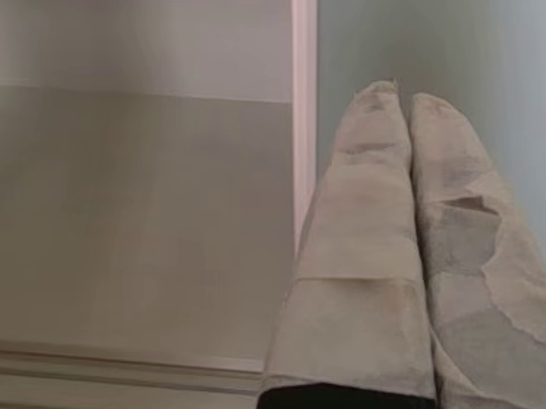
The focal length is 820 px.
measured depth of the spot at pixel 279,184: 103.7 centimetres
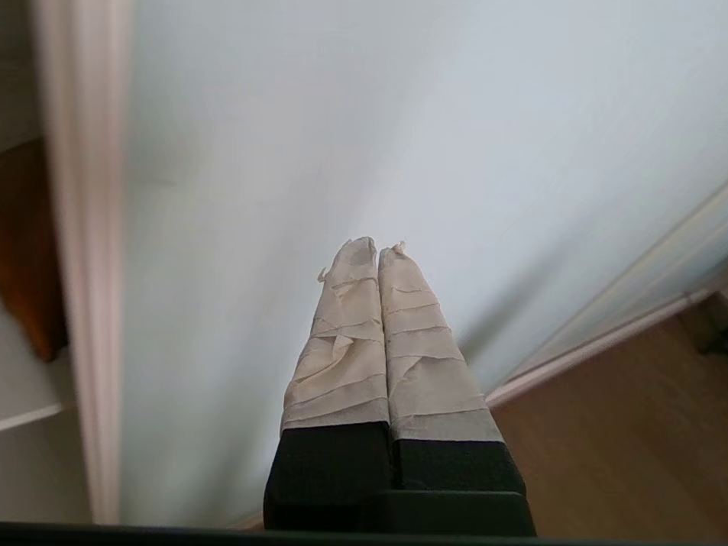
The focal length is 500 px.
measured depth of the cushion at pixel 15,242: 43.1 centimetres
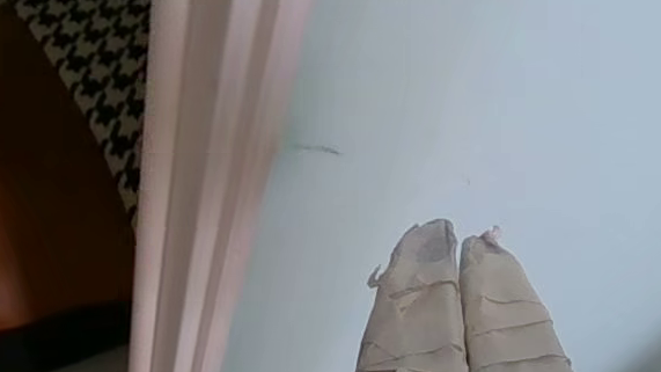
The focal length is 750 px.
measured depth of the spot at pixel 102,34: 54.1 centimetres
